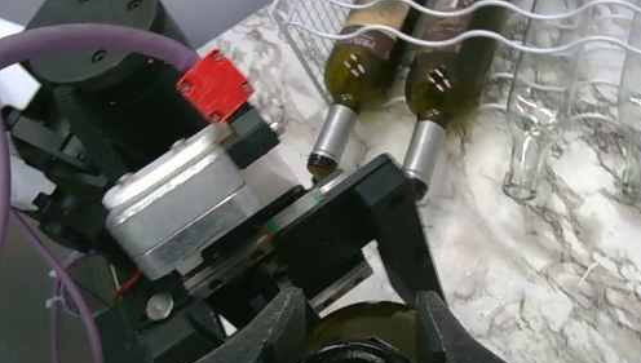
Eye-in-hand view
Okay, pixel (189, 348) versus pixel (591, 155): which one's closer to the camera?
pixel (189, 348)

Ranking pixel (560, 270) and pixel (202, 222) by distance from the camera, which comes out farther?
pixel (560, 270)

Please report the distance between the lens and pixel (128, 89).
0.231 m

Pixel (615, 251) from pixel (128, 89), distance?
0.388 m

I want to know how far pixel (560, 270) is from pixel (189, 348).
0.342 m

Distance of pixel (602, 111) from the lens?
0.507 m

